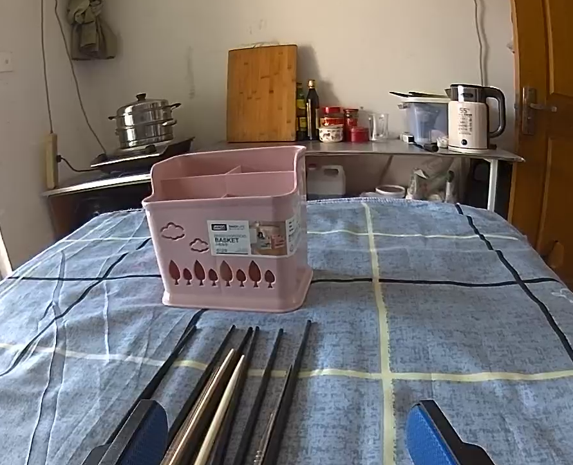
(1) Say the depth of the tablecloth at pixel column 480, row 324.
A) 12 inches B) 22 inches
Solution: A
(2) Looking at this photo, what's the depth of the point at column 451, row 328?
A) 20 inches B) 12 inches
Solution: B
(3) Please report the distance between the lens and the point at column 291, row 269.
A) 8 inches B) 5 inches C) 24 inches D) 14 inches
Solution: D
(4) Quick one: depth of the point at column 481, row 114?
A) 166 inches B) 46 inches C) 24 inches D) 87 inches
Solution: B
(5) Where along the depth axis is the point at column 192, row 130, counting from the camera?
A) 32 inches B) 70 inches C) 334 inches D) 153 inches
Solution: B
(6) Say how far the point at column 33, row 239 is from the tablecloth at pixel column 480, row 324.
A) 281 inches B) 134 inches C) 64 inches
Solution: C
(7) Can you tell how far the point at column 33, row 239 is from the camera?
A) 169 inches B) 96 inches C) 297 inches D) 54 inches
Solution: D
